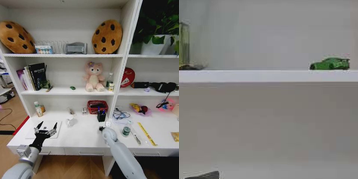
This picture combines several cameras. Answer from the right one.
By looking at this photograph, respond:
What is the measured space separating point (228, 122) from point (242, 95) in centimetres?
6.8

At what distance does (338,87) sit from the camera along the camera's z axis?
0.773m

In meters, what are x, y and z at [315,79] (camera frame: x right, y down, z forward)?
(0.073, -0.015, 0.525)

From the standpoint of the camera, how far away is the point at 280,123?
0.773 m

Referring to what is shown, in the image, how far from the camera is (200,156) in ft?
2.523

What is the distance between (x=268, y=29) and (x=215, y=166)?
328mm

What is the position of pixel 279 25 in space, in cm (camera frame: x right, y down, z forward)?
(2.5, -14.1, 76.4)

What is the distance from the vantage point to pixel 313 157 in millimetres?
779

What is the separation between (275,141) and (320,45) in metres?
0.238

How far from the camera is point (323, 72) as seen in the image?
20.72 inches

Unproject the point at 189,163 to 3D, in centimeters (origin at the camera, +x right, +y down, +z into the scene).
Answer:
(-17.8, 16.7, 76.9)

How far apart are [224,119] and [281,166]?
16.8cm

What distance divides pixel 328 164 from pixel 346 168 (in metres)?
0.043

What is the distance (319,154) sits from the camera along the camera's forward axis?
2.555 feet

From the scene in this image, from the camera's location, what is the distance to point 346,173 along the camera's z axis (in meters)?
0.783

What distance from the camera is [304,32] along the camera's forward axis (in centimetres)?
76.7

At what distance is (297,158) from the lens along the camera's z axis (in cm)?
77.7
